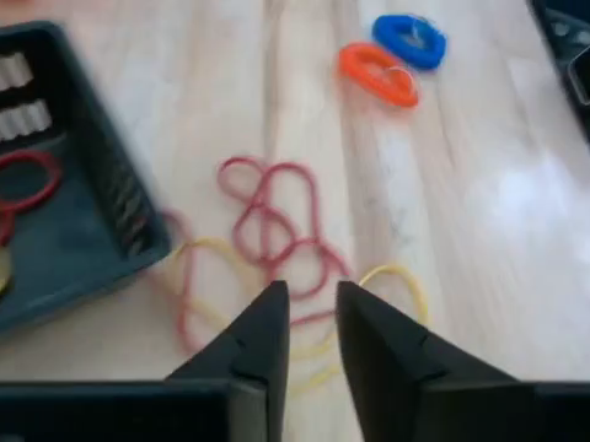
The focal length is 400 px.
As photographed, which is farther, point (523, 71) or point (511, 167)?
point (523, 71)

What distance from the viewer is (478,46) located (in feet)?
1.06

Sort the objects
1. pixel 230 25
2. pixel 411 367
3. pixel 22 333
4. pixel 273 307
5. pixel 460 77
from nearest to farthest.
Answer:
pixel 411 367 < pixel 273 307 < pixel 22 333 < pixel 230 25 < pixel 460 77

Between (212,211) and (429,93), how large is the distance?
0.18m

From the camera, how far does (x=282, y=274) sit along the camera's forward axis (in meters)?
0.20

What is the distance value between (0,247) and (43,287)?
0.03 meters

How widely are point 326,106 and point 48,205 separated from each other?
0.17m

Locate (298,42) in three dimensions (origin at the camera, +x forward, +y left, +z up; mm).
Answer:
(270, -2, 121)

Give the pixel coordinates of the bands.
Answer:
(271, 233)

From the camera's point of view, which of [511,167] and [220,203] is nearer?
[220,203]

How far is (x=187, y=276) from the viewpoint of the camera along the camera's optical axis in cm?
18.8

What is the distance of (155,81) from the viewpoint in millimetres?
229

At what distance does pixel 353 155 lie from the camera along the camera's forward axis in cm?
24.6

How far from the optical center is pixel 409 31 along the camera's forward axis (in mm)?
296

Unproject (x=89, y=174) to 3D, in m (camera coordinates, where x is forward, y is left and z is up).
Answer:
(0.183, 0.098, 0.022)

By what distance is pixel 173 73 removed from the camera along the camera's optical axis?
0.769ft

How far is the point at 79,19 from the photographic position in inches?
9.01

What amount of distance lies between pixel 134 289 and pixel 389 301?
0.420 ft
